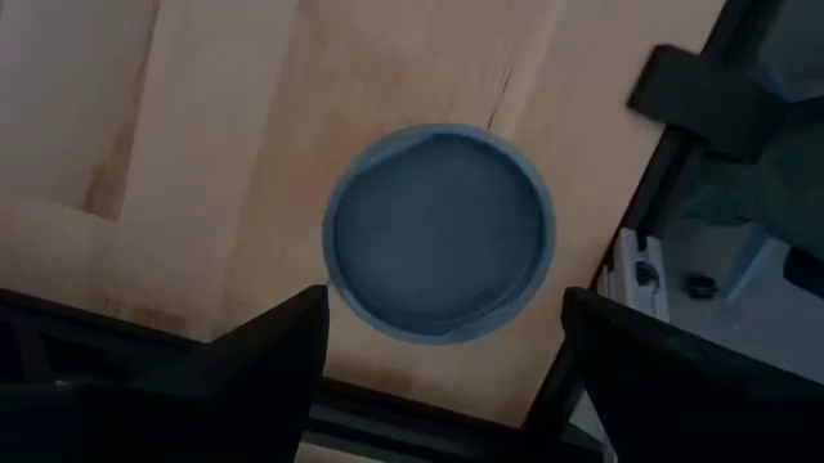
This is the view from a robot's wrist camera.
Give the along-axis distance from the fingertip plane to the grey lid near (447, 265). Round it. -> That'd be 2 cm.
